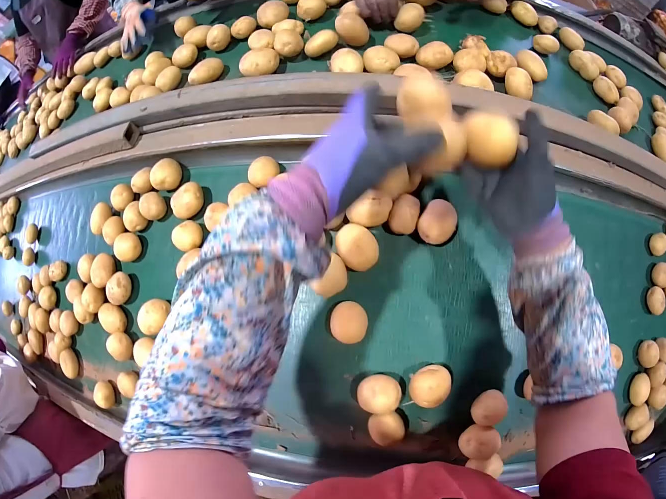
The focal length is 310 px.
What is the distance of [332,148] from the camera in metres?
0.218

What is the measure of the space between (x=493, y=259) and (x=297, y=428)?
39.4 centimetres

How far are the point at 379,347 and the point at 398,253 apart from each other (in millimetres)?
138

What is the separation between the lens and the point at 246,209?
0.634ft

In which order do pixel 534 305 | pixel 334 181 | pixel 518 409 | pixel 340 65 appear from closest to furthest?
pixel 334 181 < pixel 534 305 < pixel 518 409 < pixel 340 65

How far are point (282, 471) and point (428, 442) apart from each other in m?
0.226

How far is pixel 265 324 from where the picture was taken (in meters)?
0.201

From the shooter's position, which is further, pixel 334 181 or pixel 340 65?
pixel 340 65

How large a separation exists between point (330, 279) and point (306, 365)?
0.138m

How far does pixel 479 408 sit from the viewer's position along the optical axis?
35.0 cm

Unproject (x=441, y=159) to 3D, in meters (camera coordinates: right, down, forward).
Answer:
(0.093, -0.080, 0.249)

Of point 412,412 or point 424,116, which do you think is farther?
point 412,412

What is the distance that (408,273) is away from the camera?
0.430 meters

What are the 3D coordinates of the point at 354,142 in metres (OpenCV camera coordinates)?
(0.016, -0.079, 0.218)

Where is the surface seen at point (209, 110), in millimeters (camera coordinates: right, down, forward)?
(-204, -236, 447)

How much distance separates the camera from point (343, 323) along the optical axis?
395mm

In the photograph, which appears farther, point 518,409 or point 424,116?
point 518,409

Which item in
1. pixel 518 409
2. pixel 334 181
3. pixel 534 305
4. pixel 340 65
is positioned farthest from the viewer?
pixel 340 65

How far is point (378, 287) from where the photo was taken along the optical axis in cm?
43.4

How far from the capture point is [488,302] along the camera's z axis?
0.404 m

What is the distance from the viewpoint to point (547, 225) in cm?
24.0

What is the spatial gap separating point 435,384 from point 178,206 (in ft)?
1.536

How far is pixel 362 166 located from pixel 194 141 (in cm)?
38.3
